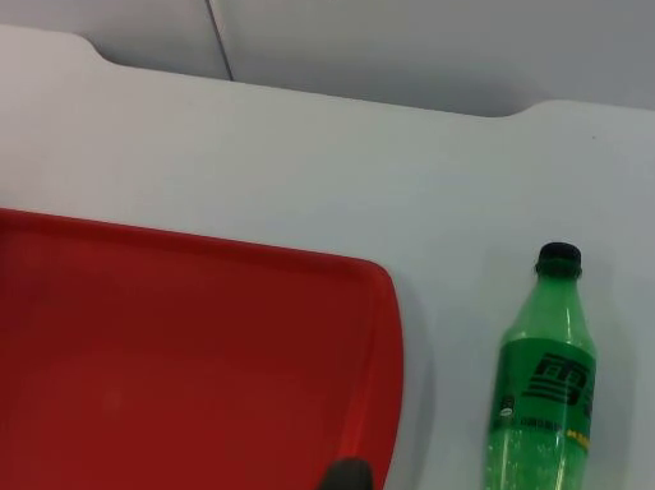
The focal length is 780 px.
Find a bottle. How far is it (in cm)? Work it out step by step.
Position in the image: (543, 392)
Edges: (492, 410), (589, 420)
Size in pixels = sqrt((589 - 492)**2 + (420 - 410)**2) = 98 px
True size ~ 5.8 cm
Depth = focal length * true size / size in pixels = 780 * 5.8 / 98 = 46.2 cm
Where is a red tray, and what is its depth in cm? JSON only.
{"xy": [188, 378], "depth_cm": 53.1}
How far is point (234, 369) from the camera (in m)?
0.533
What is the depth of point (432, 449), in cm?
50.4
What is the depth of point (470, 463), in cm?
49.9
